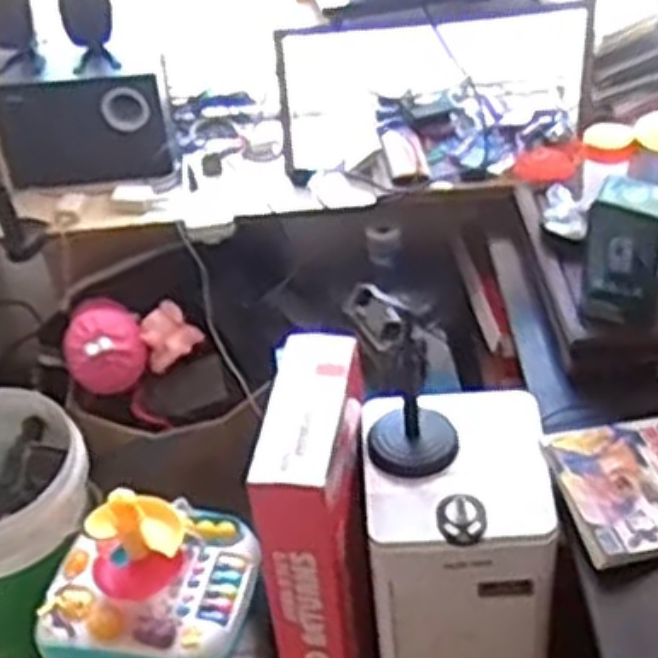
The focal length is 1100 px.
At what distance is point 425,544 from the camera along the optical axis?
4.045ft

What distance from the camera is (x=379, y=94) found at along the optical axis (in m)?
1.934

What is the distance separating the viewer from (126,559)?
1.492m

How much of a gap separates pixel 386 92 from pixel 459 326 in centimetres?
42.7

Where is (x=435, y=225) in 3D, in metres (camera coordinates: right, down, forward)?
(0.171, -0.165, 1.788)

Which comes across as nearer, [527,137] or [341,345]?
[341,345]

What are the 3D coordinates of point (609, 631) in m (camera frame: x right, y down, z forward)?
(0.304, 0.328, 1.178)

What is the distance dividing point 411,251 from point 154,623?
72.9 cm

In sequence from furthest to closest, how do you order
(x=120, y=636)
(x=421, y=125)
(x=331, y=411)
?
(x=421, y=125), (x=120, y=636), (x=331, y=411)

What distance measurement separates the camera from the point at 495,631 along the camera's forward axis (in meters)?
1.325

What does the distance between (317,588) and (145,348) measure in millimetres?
654

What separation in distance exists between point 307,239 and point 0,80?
54.1 centimetres

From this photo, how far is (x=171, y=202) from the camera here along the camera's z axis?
178.4 centimetres

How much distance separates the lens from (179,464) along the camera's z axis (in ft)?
5.684

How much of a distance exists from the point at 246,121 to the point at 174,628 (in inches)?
34.98

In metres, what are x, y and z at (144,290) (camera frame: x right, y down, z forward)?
(-0.307, -0.063, 1.838)

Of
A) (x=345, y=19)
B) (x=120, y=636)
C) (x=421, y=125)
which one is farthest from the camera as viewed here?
(x=421, y=125)

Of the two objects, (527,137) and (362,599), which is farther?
(527,137)

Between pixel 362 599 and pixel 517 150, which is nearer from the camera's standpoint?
pixel 362 599

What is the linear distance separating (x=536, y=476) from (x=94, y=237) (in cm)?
86.6

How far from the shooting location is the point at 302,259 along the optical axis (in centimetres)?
181.6

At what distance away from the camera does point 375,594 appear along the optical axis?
1.300 metres

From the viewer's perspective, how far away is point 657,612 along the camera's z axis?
3.976ft
